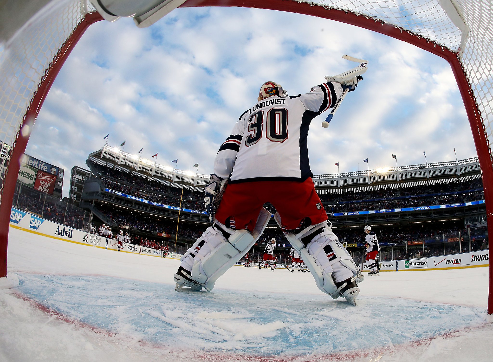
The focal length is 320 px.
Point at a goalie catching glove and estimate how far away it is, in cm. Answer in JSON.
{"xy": [214, 194], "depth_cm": 259.4}
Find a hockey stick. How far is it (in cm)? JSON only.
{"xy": [344, 81], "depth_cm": 281.5}
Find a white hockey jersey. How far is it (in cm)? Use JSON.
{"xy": [274, 137], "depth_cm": 237.5}
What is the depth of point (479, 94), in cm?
170.1
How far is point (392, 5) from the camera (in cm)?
205.0
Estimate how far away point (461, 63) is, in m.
1.857
